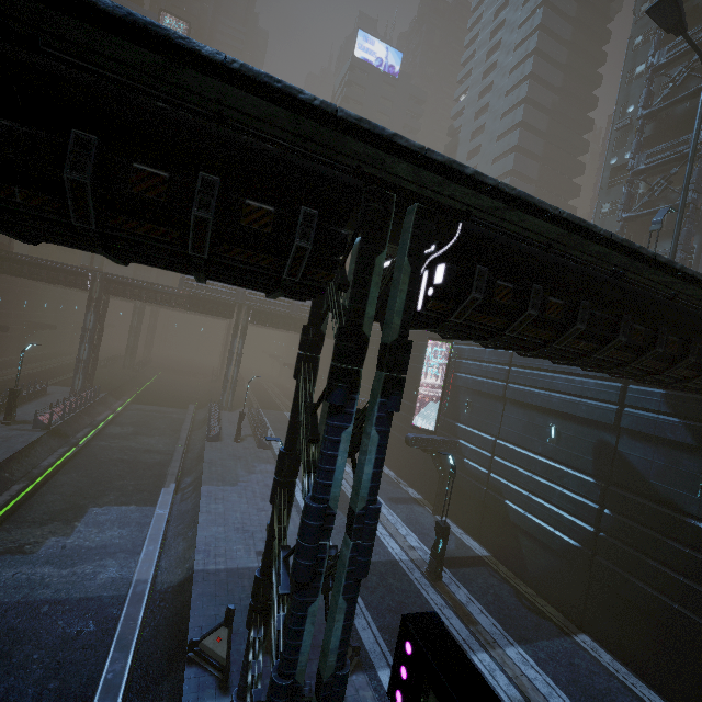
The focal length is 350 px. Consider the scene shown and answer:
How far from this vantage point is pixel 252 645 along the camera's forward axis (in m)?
7.84

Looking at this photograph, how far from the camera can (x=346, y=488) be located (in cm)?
2383

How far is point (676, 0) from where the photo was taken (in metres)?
14.3

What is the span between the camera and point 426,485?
25.0 metres

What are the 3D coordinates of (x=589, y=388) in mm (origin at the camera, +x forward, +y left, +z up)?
(15367, -10445, -1657)

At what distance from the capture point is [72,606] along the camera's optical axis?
12.0 metres

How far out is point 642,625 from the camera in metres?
12.4

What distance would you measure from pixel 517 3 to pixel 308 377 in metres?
65.9

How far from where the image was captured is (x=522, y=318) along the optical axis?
263 inches

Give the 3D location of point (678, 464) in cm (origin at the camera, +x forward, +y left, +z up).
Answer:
(1229, -1146, -397)

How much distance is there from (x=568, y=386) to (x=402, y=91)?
249 feet

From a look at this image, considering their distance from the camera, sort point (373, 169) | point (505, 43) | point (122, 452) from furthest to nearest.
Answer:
point (505, 43) > point (122, 452) > point (373, 169)

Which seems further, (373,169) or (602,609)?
(602,609)

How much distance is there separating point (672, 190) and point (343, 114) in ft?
102

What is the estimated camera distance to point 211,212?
450 centimetres

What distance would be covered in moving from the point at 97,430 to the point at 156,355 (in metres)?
52.8

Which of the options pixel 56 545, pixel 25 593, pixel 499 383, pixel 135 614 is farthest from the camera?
pixel 499 383

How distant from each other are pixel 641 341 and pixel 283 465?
8.67m

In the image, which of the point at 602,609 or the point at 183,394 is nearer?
the point at 602,609

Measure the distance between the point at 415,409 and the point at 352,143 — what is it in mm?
24457

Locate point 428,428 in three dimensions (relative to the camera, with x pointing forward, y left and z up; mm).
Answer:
(25531, -5625, -5625)

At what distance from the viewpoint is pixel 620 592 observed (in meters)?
13.0

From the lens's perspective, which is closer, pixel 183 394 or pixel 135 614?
pixel 135 614
